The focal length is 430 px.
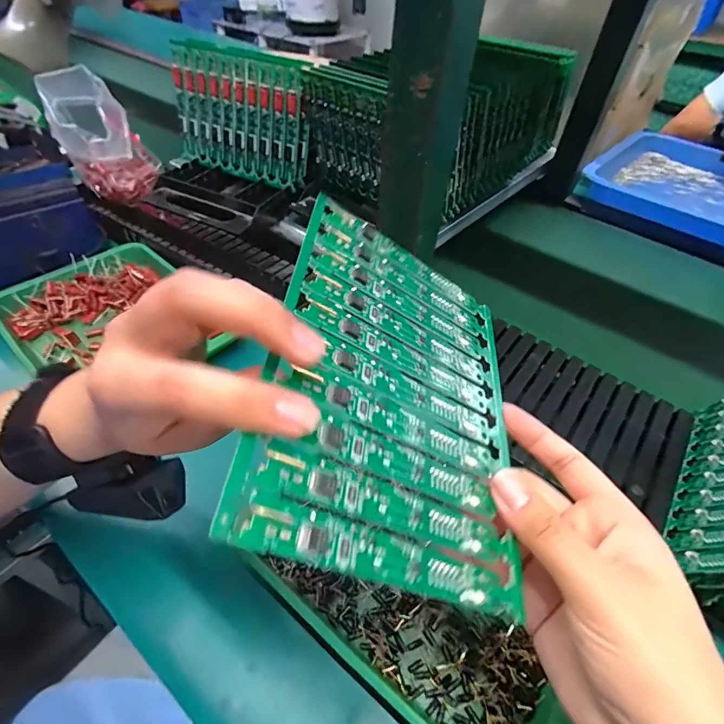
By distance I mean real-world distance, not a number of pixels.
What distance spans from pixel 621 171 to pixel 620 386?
57.8cm

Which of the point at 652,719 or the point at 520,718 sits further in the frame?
the point at 520,718

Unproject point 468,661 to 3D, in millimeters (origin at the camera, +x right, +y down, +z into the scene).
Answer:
(62, 175, 251)

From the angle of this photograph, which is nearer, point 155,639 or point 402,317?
point 402,317

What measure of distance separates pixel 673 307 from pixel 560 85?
1.056 ft

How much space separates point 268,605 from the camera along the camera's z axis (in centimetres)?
27.3

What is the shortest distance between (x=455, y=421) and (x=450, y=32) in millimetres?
221

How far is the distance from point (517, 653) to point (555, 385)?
0.203 metres

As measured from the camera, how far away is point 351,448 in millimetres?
148

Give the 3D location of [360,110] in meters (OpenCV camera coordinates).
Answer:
(-0.001, -0.238, 0.404)

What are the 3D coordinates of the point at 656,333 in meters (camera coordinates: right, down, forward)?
(0.410, -0.039, 0.594)

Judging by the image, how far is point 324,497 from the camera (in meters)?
0.133

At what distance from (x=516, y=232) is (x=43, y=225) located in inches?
26.19

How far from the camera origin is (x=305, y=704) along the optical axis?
24.0 centimetres

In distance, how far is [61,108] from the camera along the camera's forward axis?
499mm

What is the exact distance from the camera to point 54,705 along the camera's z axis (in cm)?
38.3

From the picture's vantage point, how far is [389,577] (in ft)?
0.439

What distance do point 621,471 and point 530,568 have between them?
0.553ft

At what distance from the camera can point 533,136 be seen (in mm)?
540

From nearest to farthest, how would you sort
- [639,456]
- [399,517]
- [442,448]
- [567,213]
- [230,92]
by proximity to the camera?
[399,517] < [442,448] < [639,456] < [230,92] < [567,213]

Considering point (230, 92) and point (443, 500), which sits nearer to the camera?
point (443, 500)

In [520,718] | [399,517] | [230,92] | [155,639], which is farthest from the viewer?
[230,92]

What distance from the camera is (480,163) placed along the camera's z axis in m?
0.457
